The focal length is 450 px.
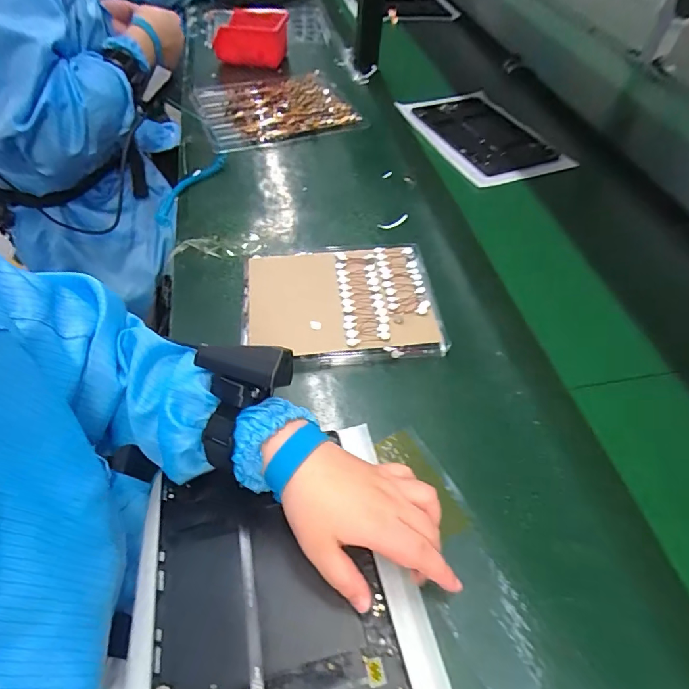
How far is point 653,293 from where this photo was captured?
2.246 feet

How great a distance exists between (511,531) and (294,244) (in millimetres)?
412

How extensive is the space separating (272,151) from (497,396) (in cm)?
55.2

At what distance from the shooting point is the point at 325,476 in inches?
12.35

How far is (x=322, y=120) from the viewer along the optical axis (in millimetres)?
801

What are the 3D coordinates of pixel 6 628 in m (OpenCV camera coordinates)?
(-0.164, 0.138, 0.217)

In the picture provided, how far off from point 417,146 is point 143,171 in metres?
0.502

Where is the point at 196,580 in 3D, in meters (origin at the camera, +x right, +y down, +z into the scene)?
(-0.108, 0.172, 0.326)

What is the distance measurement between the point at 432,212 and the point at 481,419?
33.2 centimetres

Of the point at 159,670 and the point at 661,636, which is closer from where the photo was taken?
the point at 159,670

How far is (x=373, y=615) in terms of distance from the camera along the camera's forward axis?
0.995ft

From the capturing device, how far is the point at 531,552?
1.157 ft

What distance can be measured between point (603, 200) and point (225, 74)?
31.17 inches

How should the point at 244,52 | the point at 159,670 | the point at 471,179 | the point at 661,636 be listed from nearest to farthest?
1. the point at 159,670
2. the point at 661,636
3. the point at 471,179
4. the point at 244,52

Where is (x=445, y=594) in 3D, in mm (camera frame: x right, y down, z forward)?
(76, 189, 338)

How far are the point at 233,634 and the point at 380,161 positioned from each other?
677mm

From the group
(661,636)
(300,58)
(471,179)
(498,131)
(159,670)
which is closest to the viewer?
(159,670)

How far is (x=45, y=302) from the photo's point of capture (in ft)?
1.015

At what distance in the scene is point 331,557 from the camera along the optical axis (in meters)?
0.301

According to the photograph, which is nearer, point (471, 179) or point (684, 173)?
point (471, 179)

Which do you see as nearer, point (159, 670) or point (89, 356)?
point (159, 670)

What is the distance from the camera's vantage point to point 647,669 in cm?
30.5

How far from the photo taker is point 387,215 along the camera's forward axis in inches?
24.53
